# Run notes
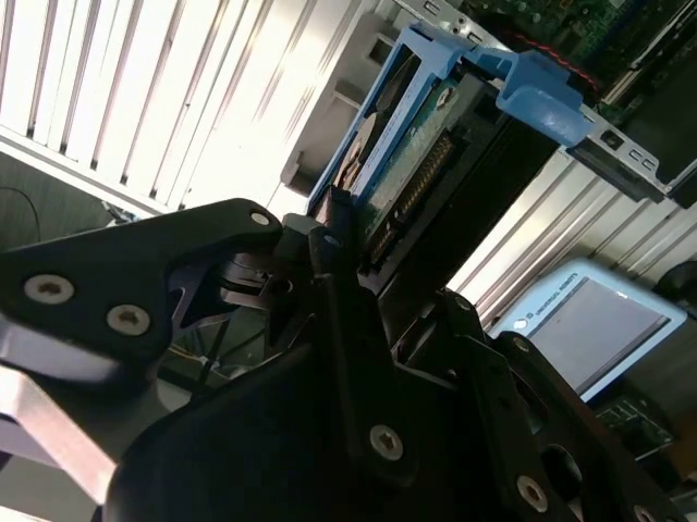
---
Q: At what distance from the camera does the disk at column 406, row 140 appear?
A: I'd say 14.2cm.
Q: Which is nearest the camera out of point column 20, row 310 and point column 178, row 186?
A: Should be point column 20, row 310.
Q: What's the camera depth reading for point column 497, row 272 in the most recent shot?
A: Estimated at 61.8cm.
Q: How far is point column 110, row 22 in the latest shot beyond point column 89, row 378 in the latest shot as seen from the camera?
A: Depth difference is 40.2cm.
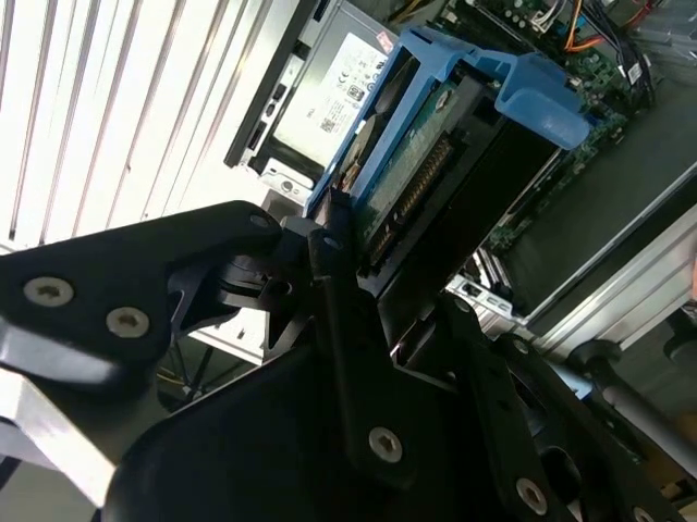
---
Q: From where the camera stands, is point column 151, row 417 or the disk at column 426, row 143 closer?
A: Point column 151, row 417 is closer to the camera.
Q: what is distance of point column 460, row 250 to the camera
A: Around 11.8cm.
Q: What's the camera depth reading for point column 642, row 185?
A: 39.7cm or so.
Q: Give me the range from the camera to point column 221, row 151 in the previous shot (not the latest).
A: The camera is 53.9cm from point column 221, row 151 in the previous shot (not the latest).
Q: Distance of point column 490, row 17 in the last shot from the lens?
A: Around 42.0cm.
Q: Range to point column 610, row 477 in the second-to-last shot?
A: Roughly 8.5cm from the viewpoint.
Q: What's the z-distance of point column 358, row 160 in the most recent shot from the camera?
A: Estimated at 18.1cm.
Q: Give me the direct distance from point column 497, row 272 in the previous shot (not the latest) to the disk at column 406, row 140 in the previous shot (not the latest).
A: I get 51.9cm.
